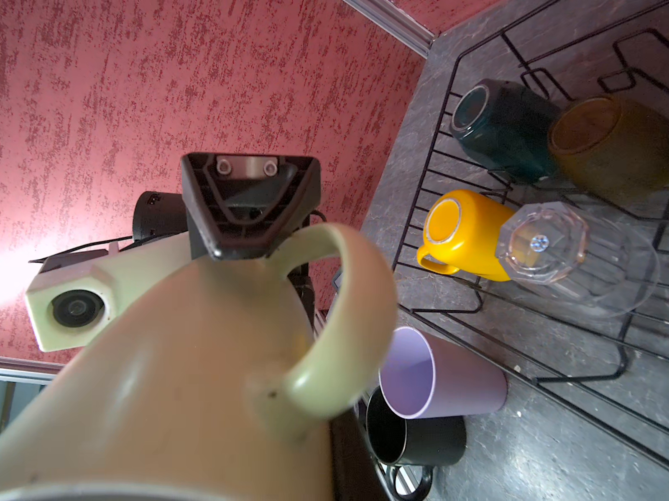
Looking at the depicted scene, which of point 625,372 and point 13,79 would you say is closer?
point 625,372

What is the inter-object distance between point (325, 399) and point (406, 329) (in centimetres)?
29.4

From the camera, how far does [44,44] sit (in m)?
0.478

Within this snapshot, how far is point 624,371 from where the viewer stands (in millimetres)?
269

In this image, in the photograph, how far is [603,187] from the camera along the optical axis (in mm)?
265

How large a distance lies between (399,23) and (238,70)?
0.398 m

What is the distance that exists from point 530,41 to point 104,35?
750 mm

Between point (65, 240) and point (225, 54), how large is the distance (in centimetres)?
52.2

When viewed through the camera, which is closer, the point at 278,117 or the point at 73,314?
the point at 73,314

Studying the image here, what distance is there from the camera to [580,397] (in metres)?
0.292

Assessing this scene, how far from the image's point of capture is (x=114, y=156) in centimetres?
56.8

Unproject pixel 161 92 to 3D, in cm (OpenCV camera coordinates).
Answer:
(-37.0, -31.3, 56.5)

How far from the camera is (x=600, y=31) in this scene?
35.4cm

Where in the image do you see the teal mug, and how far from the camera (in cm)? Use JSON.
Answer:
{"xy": [500, 125], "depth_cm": 29.6}

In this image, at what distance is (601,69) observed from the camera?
0.346 m

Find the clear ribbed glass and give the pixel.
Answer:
(569, 256)

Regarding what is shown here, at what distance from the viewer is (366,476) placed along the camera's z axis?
6.2cm

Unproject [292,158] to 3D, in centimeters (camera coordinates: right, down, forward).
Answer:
(-2.1, -4.2, 13.4)

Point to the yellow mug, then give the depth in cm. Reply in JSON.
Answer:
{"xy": [465, 234], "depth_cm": 30.0}

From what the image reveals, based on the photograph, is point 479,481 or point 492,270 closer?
point 492,270
